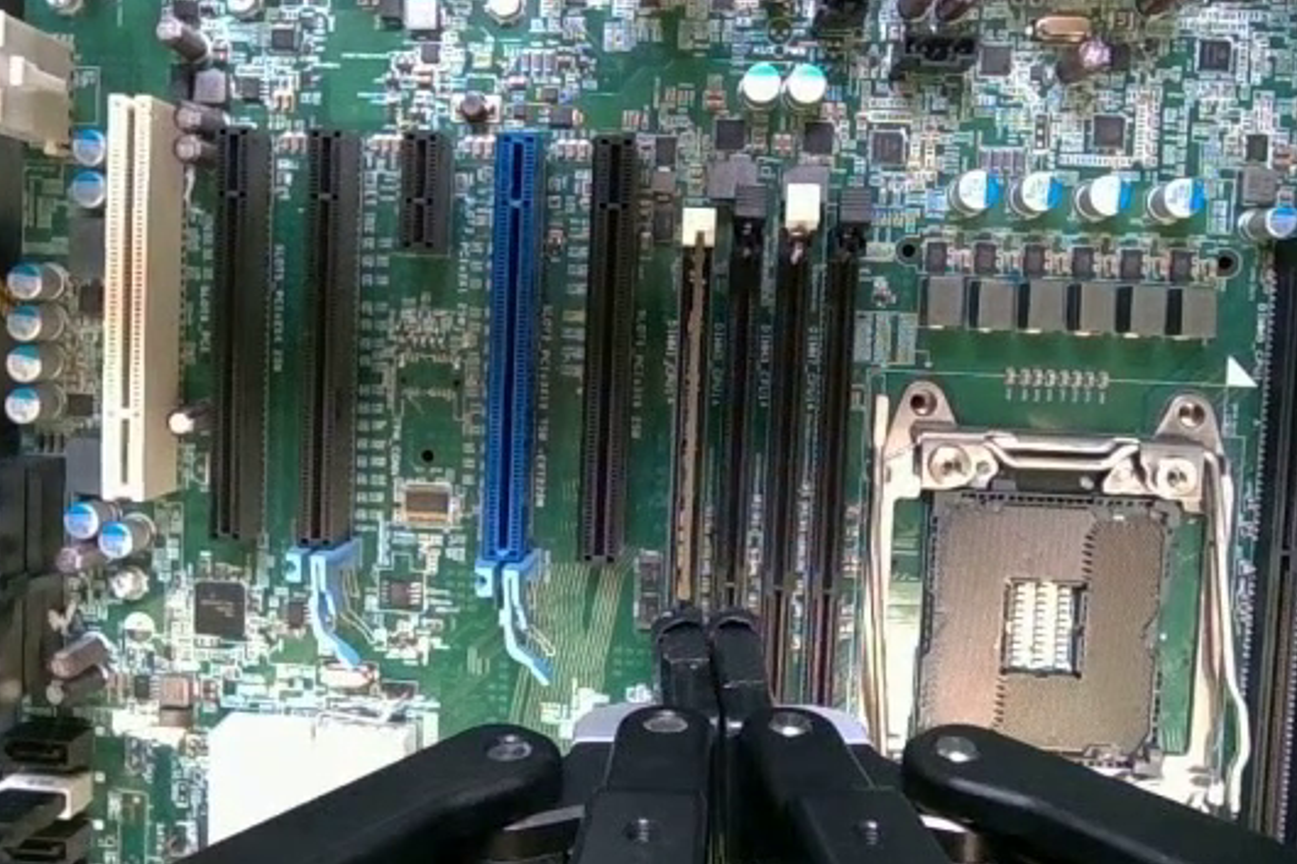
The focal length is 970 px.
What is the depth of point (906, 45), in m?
0.196
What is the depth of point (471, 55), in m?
0.209
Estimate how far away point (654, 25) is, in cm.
20.7
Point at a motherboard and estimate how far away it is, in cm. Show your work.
Pixel: (524, 302)
Edges: (12, 404), (1270, 320)
Size in pixels = sqrt((1270 - 12)^2 + (404 - 320)^2) = 1261 px
True size: about 27.1 cm
Depth = focal length * true size / size in pixels = 970 * 27.1 / 1261 = 20.8 cm
